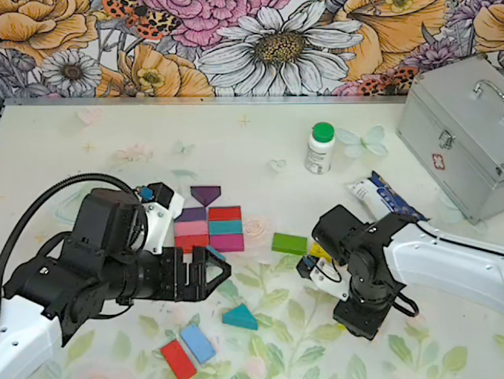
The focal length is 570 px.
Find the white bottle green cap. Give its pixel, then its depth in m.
(317, 157), 1.077 m
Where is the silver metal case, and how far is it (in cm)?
(457, 121), 99.2 cm
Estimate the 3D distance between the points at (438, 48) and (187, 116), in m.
0.551
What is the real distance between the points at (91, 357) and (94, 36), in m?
0.618
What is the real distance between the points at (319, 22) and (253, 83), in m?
0.211
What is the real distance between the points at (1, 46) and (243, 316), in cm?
74.2
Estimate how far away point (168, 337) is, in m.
0.902
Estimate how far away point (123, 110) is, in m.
1.243
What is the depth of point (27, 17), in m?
1.110
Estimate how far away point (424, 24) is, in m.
1.131
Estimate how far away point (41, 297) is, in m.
0.563
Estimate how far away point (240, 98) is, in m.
1.284
